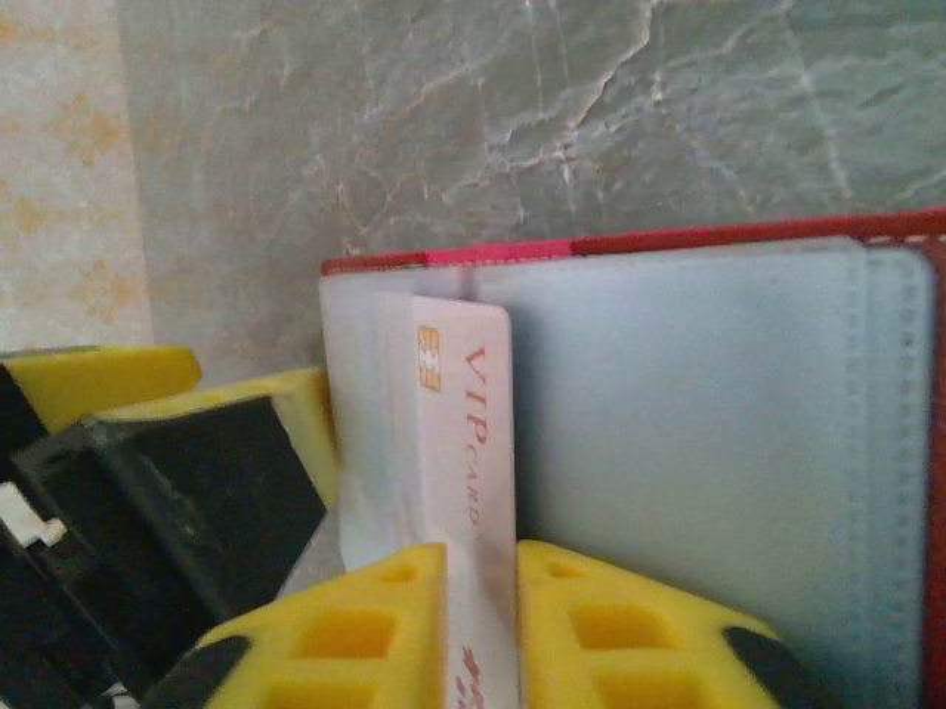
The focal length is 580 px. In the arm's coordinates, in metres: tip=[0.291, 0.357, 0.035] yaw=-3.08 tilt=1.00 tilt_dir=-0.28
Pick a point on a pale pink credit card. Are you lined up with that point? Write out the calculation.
Pale pink credit card: at (445, 347)
Going straight down, the gripper lands at: (492, 562)
Offset right in the picture ≈ -0.013 m
Offset up in the picture ≈ 0.034 m
Picture right, in the arm's axes = (cos(yaw), sin(yaw)) = (cos(-3.08), sin(-3.08)) = (-0.998, -0.062)
Picture up, in the arm's axes = (-sin(yaw), cos(yaw)) = (0.062, -0.998)
Move = offset right · picture right + offset up · picture up = -0.013 · (-0.998, -0.062) + 0.034 · (0.062, -0.998) = (0.015, -0.033) m
Goal = tip + move = (0.291, 0.357) + (0.015, -0.033) = (0.306, 0.324) m
Length of the move = √(0.015² + (-0.033)²) = 0.036 m
Lined up (within 0.02 m)? 0.036 ≥ 0.02, so no
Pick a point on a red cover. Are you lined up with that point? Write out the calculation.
Red cover: at (918, 229)
Going straight down, the gripper lands at: (492, 562)
Offset right in the picture ≈ 0.049 m
Offset up in the picture ≈ 0.052 m
Picture right, in the arm's axes = (cos(yaw), sin(yaw)) = (cos(-3.08), sin(-3.08)) = (-0.998, -0.062)
Picture up, in the arm's axes = (-sin(yaw), cos(yaw)) = (0.062, -0.998)
Move = offset right · picture right + offset up · picture up = 0.049 · (-0.998, -0.062) + 0.052 · (0.062, -0.998) = (-0.046, -0.055) m
Goal = tip + move = (0.291, 0.357) + (-0.046, -0.055) = (0.245, 0.302) m
Length of the move = √((-0.046)² + (-0.055)²) = 0.072 m
Lined up (within 0.02 m)? 0.072 ≥ 0.02, so no
